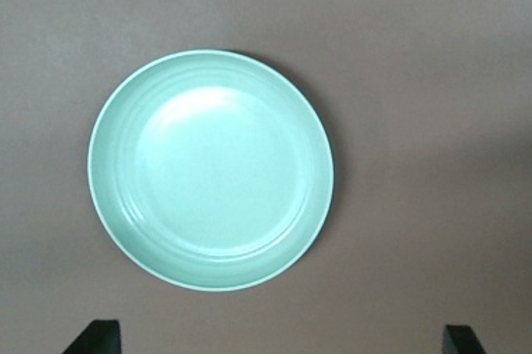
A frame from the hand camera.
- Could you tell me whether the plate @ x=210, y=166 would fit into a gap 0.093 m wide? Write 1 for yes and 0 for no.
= 0
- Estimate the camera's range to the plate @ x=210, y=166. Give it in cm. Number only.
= 46.0
